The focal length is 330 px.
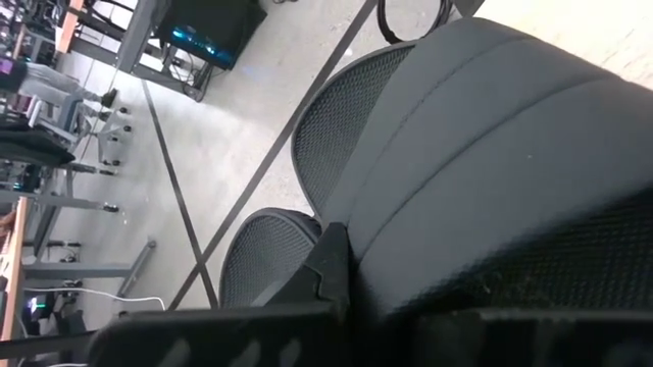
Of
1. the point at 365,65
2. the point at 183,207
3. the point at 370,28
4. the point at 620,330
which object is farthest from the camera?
the point at 183,207

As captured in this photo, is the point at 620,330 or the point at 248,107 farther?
the point at 248,107

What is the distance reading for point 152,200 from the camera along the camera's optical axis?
8.728 ft

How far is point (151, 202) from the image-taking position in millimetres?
2669

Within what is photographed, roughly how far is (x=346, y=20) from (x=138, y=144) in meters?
2.48

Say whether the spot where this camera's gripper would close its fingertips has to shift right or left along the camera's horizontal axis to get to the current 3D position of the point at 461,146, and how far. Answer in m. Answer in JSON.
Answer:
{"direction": "right", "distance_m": 0.019}

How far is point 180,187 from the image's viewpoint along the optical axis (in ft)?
7.77

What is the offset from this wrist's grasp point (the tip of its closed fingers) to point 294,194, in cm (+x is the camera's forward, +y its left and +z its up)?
(144.0, 17.2, -1.7)

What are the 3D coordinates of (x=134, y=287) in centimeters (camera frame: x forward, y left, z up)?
(264.4, 157.3, -81.9)

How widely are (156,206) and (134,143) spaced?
928mm

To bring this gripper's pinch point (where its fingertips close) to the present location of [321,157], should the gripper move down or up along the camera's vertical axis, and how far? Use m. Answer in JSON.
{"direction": "up", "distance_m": 0.032}

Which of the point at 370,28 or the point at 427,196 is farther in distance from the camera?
the point at 370,28

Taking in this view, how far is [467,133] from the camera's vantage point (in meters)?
0.07

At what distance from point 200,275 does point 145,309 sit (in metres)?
0.79

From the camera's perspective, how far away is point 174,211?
7.752 feet

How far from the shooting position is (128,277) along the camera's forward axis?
8.639ft

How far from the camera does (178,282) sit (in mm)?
2188

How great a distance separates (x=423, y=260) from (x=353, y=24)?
156.2cm

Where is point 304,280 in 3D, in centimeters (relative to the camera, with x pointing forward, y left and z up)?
(6.9, 0.5, -2.0)

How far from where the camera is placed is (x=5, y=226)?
2.04 metres

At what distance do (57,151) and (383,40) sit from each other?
3.33 metres

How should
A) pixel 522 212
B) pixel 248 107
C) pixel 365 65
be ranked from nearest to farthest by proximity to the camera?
pixel 522 212 < pixel 365 65 < pixel 248 107

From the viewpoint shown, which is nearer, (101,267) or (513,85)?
(513,85)

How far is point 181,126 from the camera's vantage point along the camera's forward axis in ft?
8.19

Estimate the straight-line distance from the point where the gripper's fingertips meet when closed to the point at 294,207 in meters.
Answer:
1.44

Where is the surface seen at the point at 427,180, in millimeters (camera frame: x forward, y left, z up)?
(75, -22, 1)

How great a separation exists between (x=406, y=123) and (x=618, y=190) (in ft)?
0.15
